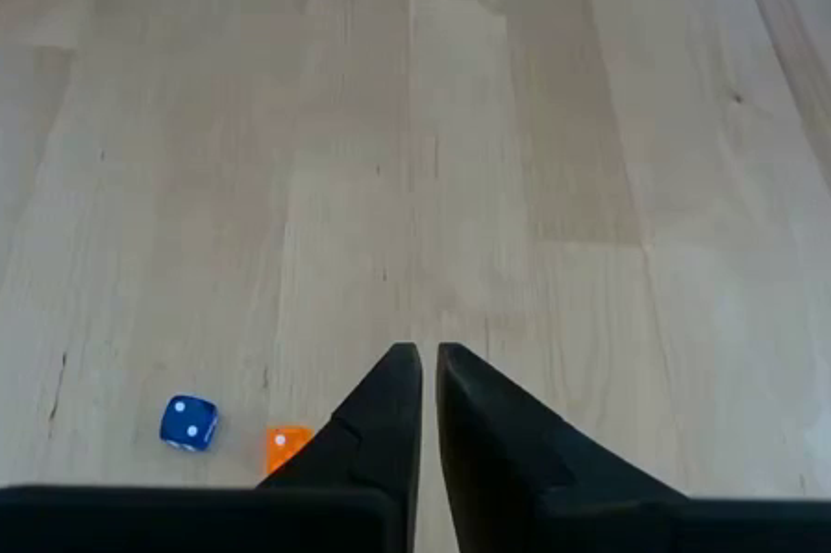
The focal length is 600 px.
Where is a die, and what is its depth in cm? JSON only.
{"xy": [193, 413], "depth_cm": 19.1}
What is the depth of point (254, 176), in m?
0.248
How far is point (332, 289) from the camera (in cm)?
23.4
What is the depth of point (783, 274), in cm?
25.7
